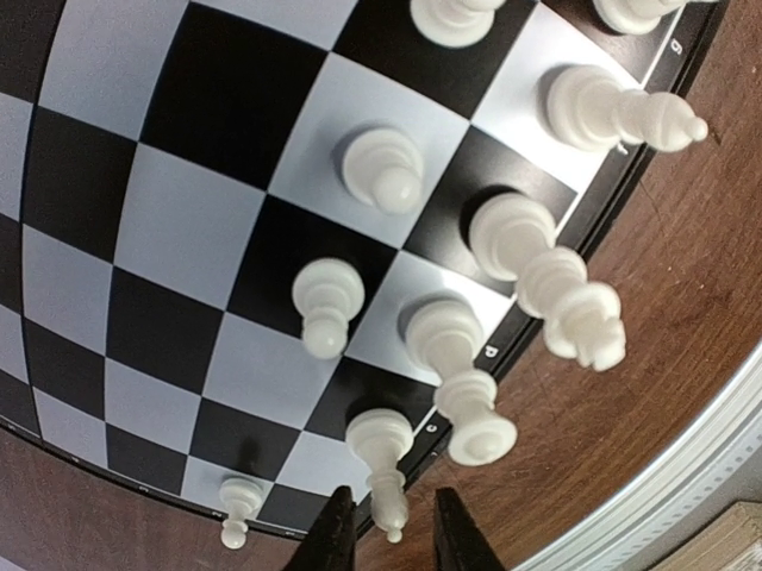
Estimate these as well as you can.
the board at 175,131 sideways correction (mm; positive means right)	-46
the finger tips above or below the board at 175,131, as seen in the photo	below
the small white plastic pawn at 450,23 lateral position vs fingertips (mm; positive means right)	+9
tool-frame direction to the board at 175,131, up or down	up
